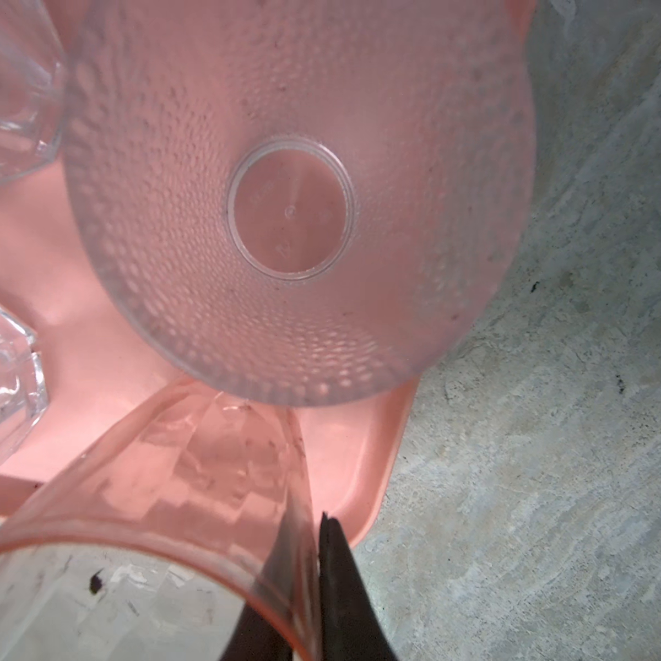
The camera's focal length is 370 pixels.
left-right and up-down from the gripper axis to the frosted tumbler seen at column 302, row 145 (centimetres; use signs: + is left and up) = [0.0, 8.3]
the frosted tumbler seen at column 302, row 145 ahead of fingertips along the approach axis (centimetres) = 8.5
